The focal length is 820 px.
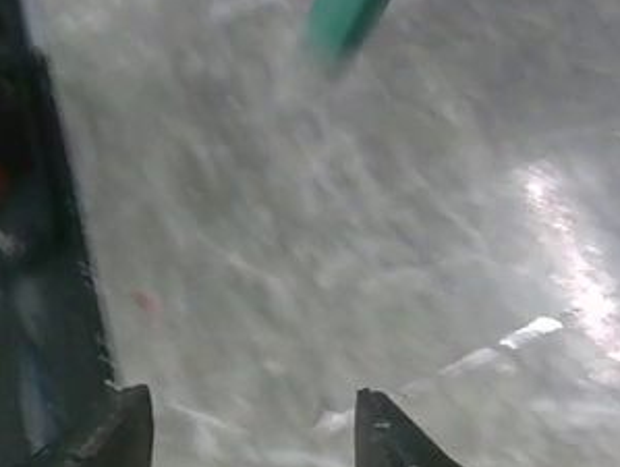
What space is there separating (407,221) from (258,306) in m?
0.079

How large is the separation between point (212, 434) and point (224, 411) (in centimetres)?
1.3

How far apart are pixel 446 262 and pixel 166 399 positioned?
0.156 metres

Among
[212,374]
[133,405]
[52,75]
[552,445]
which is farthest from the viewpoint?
[52,75]

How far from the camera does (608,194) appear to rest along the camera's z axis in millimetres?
254

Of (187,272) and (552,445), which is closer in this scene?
(552,445)

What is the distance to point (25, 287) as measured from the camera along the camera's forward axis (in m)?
0.452

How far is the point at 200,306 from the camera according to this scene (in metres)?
0.363

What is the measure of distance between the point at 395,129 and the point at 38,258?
0.232 meters

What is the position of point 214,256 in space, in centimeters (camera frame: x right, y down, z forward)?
(-4.2, 1.0, 36.1)

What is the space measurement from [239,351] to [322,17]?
0.231 meters

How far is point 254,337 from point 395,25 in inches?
5.32

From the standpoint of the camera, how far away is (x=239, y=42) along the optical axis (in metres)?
0.370

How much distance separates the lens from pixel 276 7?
0.358 meters

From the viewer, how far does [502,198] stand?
0.907ft

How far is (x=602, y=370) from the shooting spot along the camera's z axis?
24.7 cm

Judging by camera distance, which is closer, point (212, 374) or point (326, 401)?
point (326, 401)

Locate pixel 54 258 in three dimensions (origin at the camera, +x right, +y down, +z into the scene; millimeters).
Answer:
(-139, 14, 439)

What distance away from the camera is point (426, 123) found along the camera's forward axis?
30.0 cm

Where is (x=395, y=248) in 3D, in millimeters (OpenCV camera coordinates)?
(31, 6, 301)

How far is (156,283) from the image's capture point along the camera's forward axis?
0.385 m

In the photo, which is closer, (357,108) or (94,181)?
(357,108)

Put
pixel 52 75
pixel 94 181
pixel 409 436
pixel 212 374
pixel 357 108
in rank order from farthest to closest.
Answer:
pixel 52 75 → pixel 94 181 → pixel 212 374 → pixel 357 108 → pixel 409 436
